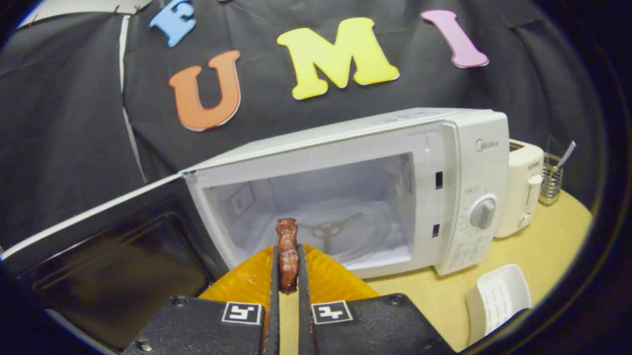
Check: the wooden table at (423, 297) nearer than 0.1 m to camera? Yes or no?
No
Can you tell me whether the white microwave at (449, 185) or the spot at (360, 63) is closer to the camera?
The white microwave at (449, 185)
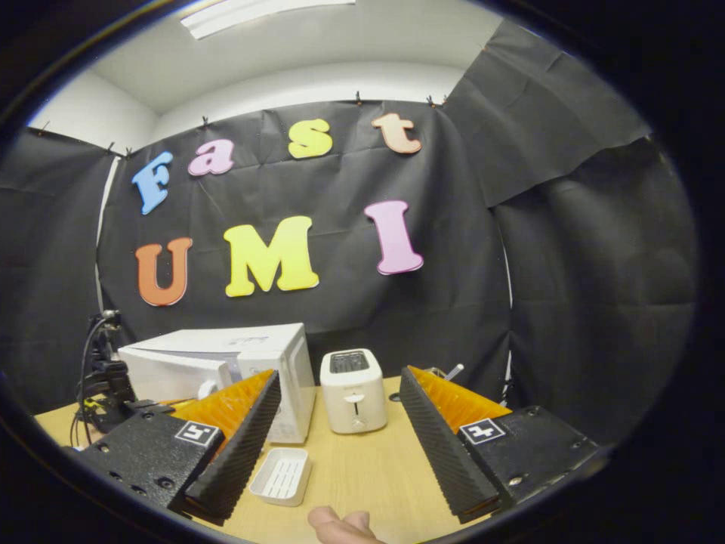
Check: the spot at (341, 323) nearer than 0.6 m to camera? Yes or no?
No
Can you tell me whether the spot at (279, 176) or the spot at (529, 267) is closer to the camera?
The spot at (529, 267)
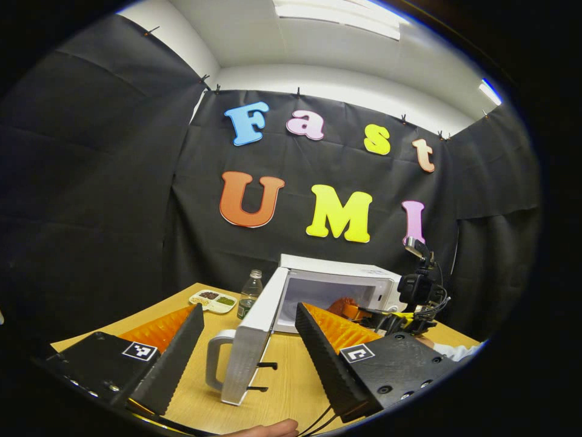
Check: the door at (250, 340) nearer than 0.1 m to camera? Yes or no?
No
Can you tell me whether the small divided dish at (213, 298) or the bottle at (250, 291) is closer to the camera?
The bottle
